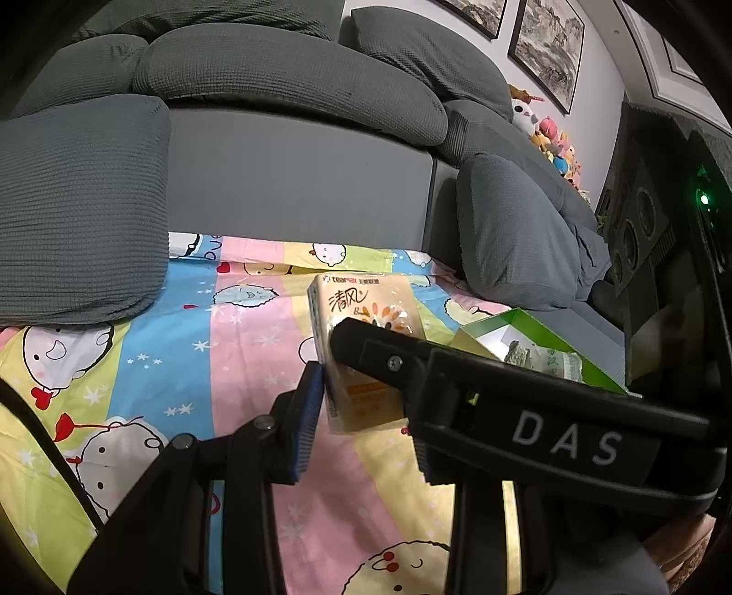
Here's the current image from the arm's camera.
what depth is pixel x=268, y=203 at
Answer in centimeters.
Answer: around 48.8 cm
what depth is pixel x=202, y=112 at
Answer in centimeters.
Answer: around 36.7 cm
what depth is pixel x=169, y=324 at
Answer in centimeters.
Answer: around 29.5 cm
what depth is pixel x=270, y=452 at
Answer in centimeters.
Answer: around 6.9 cm
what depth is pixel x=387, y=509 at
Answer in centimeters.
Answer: around 17.7 cm
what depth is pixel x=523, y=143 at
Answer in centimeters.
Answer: around 71.7 cm
